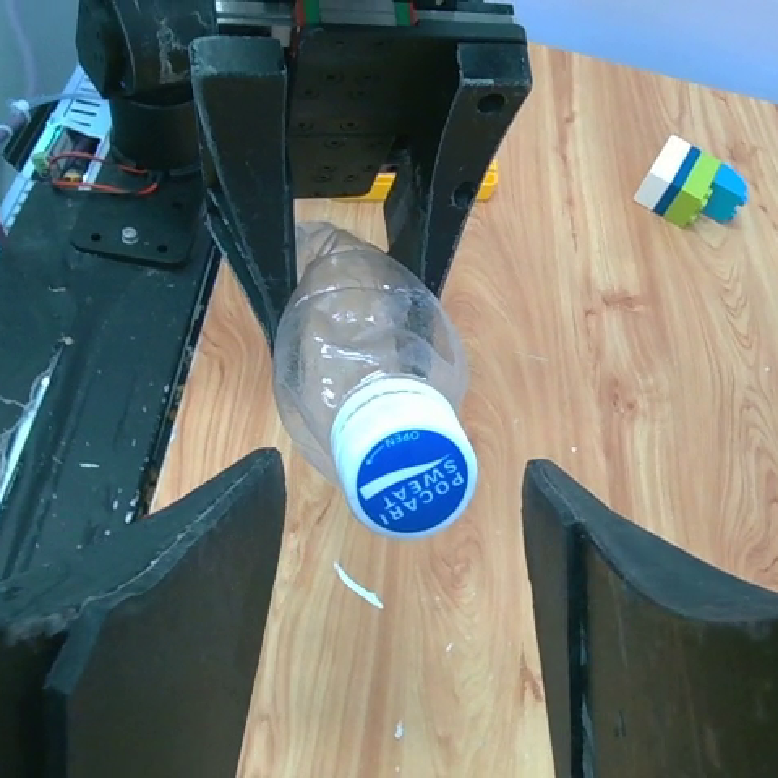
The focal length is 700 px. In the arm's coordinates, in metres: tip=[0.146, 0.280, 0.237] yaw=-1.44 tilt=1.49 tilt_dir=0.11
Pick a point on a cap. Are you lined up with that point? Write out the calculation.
Cap: pixel (404, 465)
Going straight down, the gripper lands at: (401, 469)
Gap right in the image ≈ 0.000 m
Gap up in the image ≈ 0.000 m
Image right, in the arm's axes = (cos(yaw), sin(yaw)) = (cos(-1.44), sin(-1.44)) = (0.130, -0.991)
Image up, in the arm's axes = (-sin(yaw), cos(yaw)) = (0.991, 0.130)
Move = gap right × image right + gap up × image up = 0.000 × (0.130, -0.991) + 0.000 × (0.991, 0.130) = (0.000, 0.000) m
New position = tip + move = (0.146, 0.280) + (0.000, 0.000) = (0.146, 0.280) m
Length of the move = √(0.000² + 0.000²) = 0.000 m
Lined up (within 0.02 m)? 0.000 < 0.02, so yes
